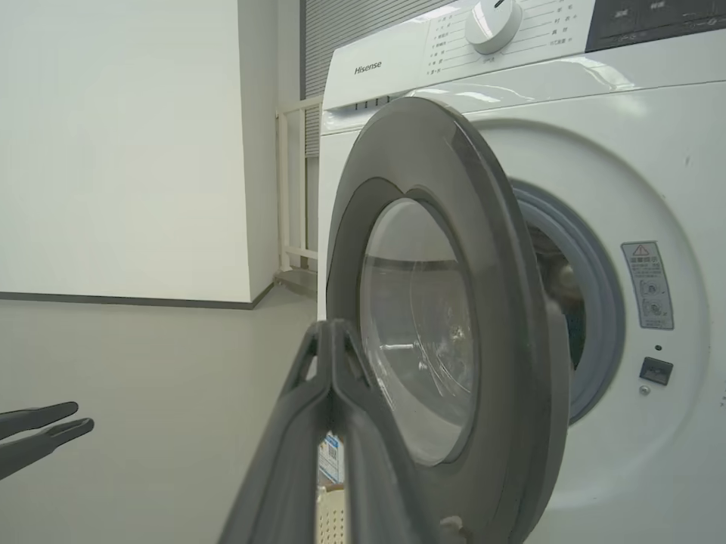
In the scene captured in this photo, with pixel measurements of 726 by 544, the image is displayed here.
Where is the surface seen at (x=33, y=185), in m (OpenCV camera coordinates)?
(-1.482, -0.392, 1.484)

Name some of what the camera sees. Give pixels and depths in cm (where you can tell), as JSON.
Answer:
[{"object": "white wall", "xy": [63, 150], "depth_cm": 146.4}, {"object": "door", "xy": [440, 173]}]

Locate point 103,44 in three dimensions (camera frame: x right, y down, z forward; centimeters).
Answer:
(-104.6, -92.6, 136.0)

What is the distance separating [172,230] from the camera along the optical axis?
1566 millimetres

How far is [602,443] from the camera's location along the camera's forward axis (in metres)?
0.385

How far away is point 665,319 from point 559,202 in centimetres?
13.1

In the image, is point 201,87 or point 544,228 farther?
point 201,87

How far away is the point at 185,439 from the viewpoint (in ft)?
2.708

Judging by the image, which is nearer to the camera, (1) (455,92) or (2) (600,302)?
(2) (600,302)

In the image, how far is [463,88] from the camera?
0.414 meters

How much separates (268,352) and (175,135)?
3.270 ft

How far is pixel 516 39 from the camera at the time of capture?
1.237ft

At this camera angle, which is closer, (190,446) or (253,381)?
(190,446)

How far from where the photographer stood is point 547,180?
38.0 centimetres

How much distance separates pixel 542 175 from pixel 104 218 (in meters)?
1.767

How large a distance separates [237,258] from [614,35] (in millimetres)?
1510

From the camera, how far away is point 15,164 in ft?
4.771

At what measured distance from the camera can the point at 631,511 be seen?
0.363 metres
